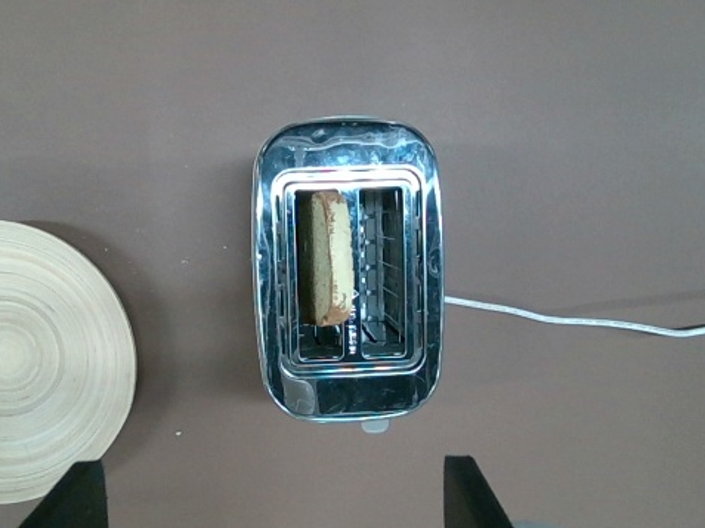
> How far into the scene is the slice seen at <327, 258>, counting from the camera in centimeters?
The depth of the slice seen at <327, 258> is 43 cm.
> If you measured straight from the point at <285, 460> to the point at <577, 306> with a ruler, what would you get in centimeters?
The distance of the point at <285, 460> from the point at <577, 306> is about 38 cm.
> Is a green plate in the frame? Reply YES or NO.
NO
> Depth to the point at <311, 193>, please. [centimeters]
Relative to the camera, the point at <311, 193> sits at a depth of 46 cm.
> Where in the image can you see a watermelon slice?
I can't answer that: there isn't a watermelon slice in the photo.
